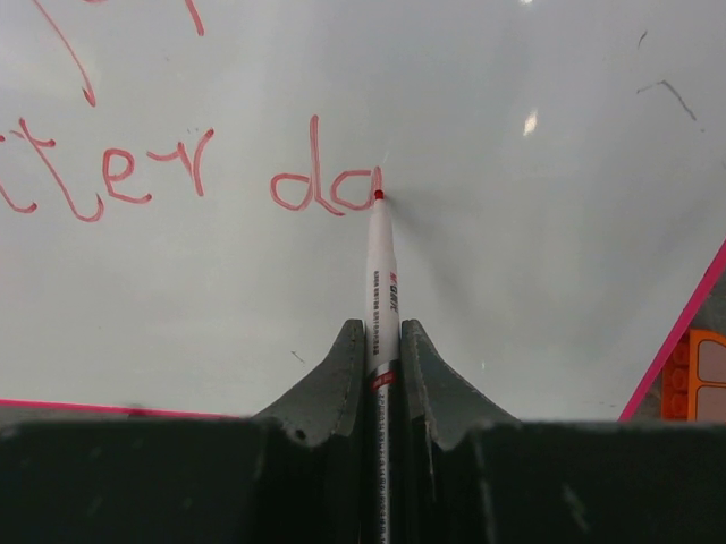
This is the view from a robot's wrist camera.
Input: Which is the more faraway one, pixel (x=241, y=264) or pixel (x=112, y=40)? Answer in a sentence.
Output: I think pixel (x=241, y=264).
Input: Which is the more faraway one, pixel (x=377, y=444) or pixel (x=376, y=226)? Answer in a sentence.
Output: I think pixel (x=376, y=226).
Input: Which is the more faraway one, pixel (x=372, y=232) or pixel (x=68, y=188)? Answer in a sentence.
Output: I think pixel (x=68, y=188).
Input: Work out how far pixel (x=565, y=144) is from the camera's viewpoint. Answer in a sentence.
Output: I'd say 161mm.
